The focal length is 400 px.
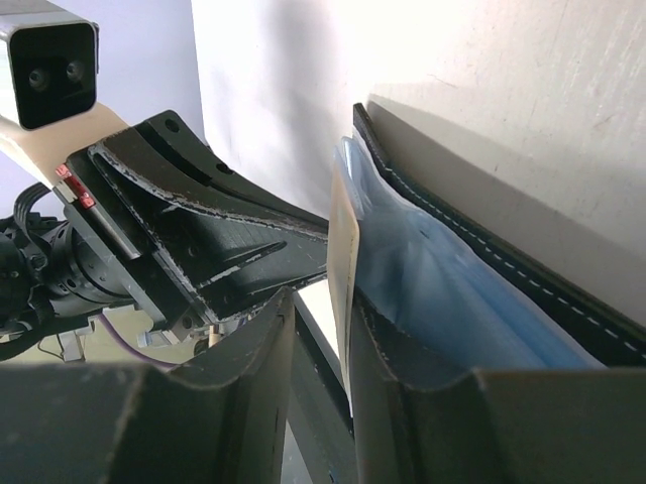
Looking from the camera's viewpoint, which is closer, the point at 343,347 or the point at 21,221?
the point at 343,347

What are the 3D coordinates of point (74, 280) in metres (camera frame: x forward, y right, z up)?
(0.210, -0.135, -0.018)

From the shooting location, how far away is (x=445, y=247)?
0.111 meters

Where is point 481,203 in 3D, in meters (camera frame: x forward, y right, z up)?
(0.119, 0.048, 0.013)

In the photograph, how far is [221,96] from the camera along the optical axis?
1.483 ft

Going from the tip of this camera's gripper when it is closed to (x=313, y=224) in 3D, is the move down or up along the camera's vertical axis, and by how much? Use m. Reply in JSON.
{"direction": "up", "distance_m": 0.028}

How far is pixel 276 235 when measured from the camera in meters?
0.178

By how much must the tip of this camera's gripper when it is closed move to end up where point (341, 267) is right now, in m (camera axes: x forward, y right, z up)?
(-0.020, 0.007, 0.011)

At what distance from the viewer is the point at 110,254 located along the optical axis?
0.577 ft

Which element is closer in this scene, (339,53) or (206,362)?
(206,362)

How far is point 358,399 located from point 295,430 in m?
0.304

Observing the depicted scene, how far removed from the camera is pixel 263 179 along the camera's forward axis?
341 mm

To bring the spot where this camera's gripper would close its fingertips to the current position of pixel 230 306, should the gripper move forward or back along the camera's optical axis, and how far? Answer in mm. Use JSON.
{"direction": "forward", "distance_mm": 49}

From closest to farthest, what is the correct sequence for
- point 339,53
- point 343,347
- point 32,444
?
1. point 32,444
2. point 343,347
3. point 339,53

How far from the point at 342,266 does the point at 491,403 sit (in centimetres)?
9.9

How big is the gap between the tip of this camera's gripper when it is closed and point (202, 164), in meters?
0.088

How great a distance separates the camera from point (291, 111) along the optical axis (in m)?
0.251

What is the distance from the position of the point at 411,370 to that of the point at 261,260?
12.5 cm

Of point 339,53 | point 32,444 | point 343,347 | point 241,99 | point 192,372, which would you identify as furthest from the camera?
point 241,99

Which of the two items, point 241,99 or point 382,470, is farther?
point 241,99

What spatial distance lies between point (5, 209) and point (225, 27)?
1.711 feet

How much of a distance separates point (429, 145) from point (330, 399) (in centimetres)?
20.0

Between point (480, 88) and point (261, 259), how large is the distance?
0.386 ft

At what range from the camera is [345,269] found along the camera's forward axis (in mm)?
125

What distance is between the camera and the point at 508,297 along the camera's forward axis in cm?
9.7

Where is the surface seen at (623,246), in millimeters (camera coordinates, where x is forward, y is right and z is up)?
(84, 65, 0)

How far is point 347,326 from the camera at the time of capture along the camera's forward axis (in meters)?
0.123
